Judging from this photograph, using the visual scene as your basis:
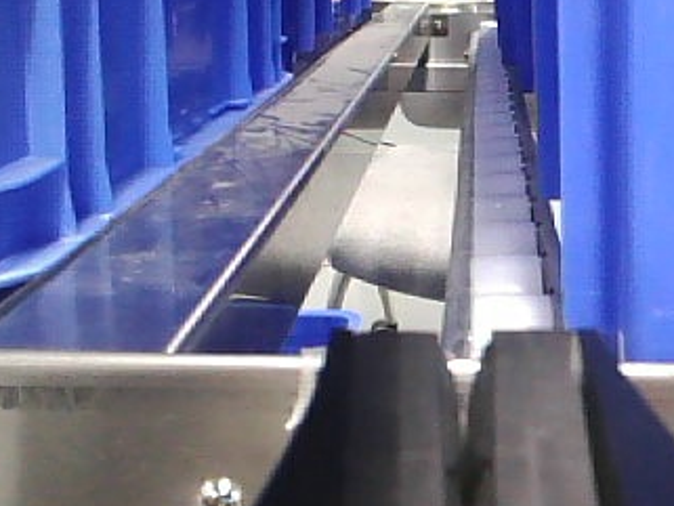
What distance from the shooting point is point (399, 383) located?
0.326ft

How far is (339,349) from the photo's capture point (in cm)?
10.6

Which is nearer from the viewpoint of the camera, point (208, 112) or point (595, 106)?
point (595, 106)

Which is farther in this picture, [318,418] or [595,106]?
[595,106]

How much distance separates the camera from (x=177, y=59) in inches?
16.81

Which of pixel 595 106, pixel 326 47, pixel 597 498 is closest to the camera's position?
pixel 597 498

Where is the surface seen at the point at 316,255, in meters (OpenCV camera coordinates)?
(-0.007, 0.001, 0.368)

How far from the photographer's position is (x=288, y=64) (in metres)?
0.686

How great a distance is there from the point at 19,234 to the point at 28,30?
5.3cm

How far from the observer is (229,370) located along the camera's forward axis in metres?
0.209

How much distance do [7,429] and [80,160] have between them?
0.351ft

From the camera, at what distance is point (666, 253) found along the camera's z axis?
0.212m

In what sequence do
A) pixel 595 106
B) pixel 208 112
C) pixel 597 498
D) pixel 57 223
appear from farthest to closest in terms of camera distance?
pixel 208 112 > pixel 57 223 > pixel 595 106 > pixel 597 498

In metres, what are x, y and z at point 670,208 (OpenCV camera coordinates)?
(0.068, -0.009, 0.208)

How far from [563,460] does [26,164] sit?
216 mm

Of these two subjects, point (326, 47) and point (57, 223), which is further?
point (326, 47)

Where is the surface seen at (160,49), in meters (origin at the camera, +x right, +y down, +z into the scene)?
(-0.063, -0.073, 0.381)

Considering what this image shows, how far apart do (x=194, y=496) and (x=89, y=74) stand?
148mm

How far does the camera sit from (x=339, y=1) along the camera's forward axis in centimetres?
86.0

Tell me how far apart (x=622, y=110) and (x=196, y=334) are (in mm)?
96

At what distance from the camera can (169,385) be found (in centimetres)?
21.8

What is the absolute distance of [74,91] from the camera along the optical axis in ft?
1.009

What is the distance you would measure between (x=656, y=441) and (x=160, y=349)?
14.9 centimetres
